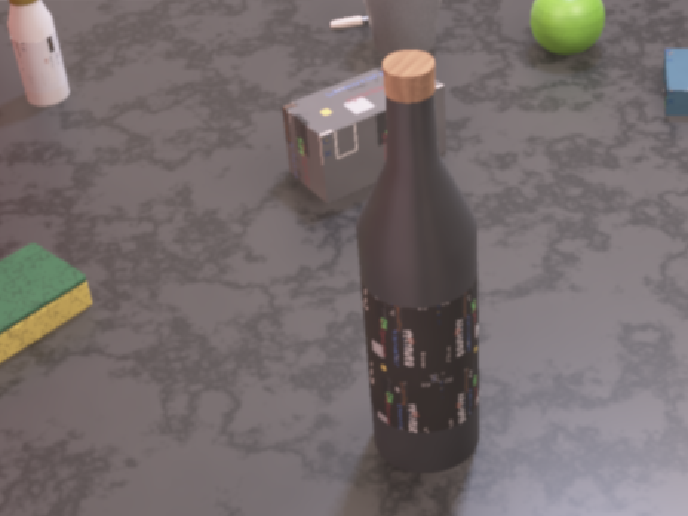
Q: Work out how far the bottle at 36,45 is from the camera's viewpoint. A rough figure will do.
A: 131 centimeters
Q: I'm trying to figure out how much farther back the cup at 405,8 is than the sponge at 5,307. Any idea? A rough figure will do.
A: 28 centimeters
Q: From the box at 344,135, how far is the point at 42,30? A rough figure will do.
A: 35 centimeters
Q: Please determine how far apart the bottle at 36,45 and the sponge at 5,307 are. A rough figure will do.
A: 36 centimeters
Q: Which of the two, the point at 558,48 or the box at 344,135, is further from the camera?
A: the point at 558,48
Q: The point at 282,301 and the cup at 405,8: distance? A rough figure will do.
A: 39 centimeters
